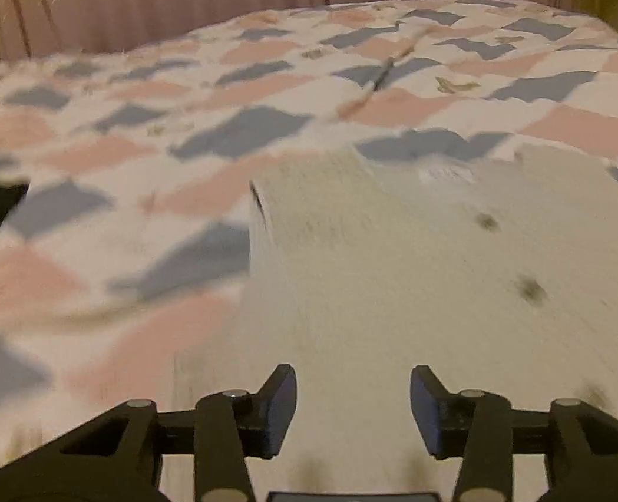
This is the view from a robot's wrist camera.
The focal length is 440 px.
Q1. Which one's further back, the cream fleece garment at <481, 293> or pixel <403, 179>?
A1. Pixel <403, 179>

Q2. Order pixel <580, 373> and pixel <98, 251> by distance to the camera: which is closest?
A2. Pixel <580, 373>

Q3. Identify whichever of pixel <106, 310> and pixel <48, 366> lies farther from the camera.
A3. Pixel <106, 310>

Q4. How far is the cream fleece garment at <481, 293> to pixel <580, 373>, in centimeters?
A4. 8.8 cm

Q5. Give me the range from the camera to pixel <526, 215>. I need it in centimeters.
A5. 34.0 cm

Q6. Could you estimate how far pixel <298, 280> is from the camera, in centimeters?
A6. 31.8 cm

